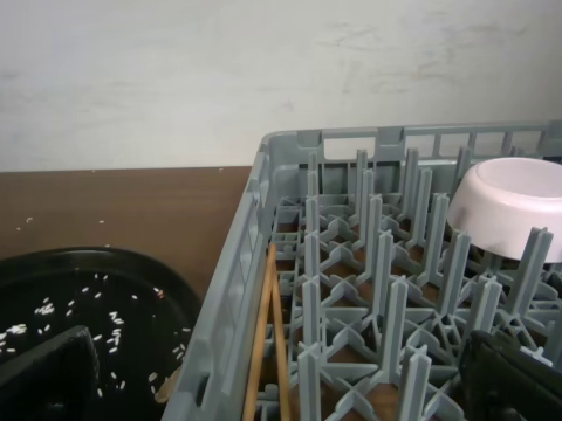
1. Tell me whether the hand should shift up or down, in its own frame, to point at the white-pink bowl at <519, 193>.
Down.
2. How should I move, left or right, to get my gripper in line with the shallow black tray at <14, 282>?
Left.
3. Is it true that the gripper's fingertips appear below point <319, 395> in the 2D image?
No.
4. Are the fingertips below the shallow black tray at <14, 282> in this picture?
Yes.
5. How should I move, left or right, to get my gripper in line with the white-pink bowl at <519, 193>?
Right.
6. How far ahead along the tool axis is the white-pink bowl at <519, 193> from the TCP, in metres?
0.21 metres.
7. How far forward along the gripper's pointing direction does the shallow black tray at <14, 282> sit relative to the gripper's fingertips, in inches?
10 inches.
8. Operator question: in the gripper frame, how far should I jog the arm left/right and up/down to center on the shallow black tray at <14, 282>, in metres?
Left: 0.28 metres, down: 0.17 metres.
